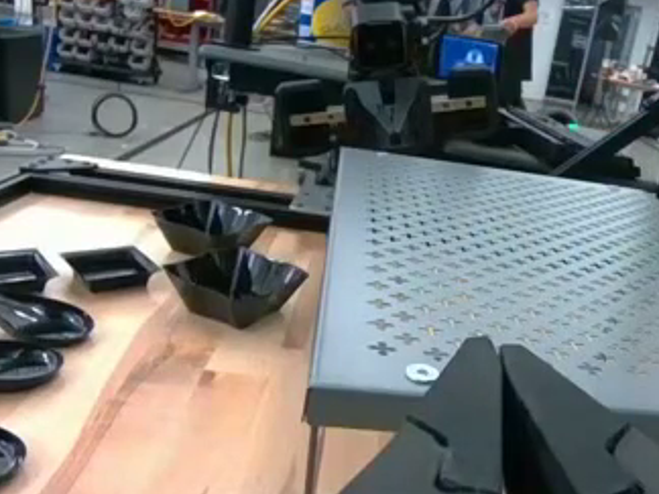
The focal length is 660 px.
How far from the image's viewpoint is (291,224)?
601 millimetres

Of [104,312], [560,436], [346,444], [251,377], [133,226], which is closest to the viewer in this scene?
[560,436]

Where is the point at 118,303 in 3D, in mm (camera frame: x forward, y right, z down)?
(448, -131, 37)

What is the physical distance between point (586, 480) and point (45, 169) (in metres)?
0.647

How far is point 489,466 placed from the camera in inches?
2.50

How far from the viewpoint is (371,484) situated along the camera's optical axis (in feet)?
0.203

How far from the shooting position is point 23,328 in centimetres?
41.1

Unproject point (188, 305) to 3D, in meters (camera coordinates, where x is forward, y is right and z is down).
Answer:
(0.454, -0.090, 0.039)

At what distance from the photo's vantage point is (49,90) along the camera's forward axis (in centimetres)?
402.0

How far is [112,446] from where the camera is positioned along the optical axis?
331mm

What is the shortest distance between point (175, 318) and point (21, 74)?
11.833 ft

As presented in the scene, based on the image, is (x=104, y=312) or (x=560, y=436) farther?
(x=104, y=312)

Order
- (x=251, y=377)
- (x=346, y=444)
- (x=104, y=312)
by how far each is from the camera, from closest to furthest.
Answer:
1. (x=346, y=444)
2. (x=251, y=377)
3. (x=104, y=312)

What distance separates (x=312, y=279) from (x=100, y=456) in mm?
212

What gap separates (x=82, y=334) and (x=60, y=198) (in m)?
0.226

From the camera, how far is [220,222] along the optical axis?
0.527 m

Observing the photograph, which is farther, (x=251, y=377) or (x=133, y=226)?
(x=133, y=226)

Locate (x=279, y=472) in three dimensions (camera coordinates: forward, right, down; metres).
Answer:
(0.319, -0.022, 0.107)

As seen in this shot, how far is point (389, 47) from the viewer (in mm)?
511

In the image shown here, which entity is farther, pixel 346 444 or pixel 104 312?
pixel 104 312

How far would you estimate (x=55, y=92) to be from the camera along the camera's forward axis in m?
3.993

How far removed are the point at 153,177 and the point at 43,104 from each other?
3.447 meters

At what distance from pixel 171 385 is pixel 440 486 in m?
0.334
